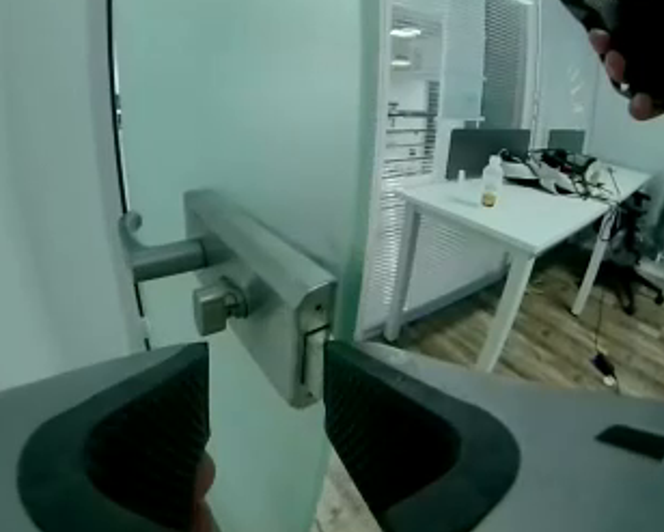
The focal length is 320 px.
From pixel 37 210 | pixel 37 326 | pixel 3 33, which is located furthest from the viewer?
pixel 37 326

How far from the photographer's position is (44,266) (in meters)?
0.695

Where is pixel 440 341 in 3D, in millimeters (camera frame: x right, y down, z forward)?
(548, 386, 1687)

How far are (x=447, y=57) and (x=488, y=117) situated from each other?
17.43 inches

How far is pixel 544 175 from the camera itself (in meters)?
1.395

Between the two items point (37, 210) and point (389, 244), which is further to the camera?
point (389, 244)

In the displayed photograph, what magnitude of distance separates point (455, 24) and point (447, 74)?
22.2 centimetres

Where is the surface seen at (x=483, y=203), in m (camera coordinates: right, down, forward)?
(0.545, -0.203, 1.132)

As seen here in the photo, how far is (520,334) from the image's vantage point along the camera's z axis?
1.720m

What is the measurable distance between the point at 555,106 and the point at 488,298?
1.291m

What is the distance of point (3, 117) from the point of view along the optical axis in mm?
469

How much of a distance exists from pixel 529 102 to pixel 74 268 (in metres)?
2.274

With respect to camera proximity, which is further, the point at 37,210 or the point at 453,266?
the point at 453,266

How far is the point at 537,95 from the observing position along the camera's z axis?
1648 mm

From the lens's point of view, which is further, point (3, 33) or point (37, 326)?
point (37, 326)

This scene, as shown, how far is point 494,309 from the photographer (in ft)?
6.279

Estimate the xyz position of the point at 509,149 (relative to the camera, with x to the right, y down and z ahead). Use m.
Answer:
(0.971, -0.575, 1.618)

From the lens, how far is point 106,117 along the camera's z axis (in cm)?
62.5

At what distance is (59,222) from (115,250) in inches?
6.90

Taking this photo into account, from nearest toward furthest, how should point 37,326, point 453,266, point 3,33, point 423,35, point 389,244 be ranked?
point 3,33, point 37,326, point 423,35, point 389,244, point 453,266

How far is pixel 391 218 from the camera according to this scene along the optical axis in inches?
54.46

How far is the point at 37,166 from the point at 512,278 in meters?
1.395

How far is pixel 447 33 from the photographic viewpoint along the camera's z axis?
3.705 ft
